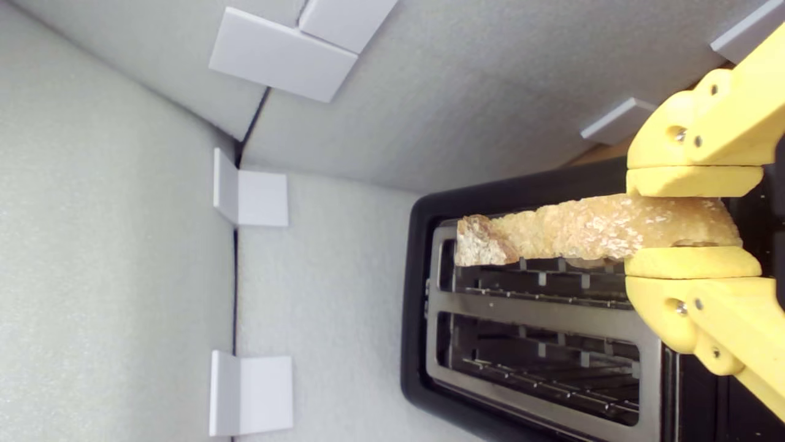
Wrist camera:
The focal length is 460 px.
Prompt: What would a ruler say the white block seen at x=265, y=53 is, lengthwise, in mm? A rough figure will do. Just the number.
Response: 118

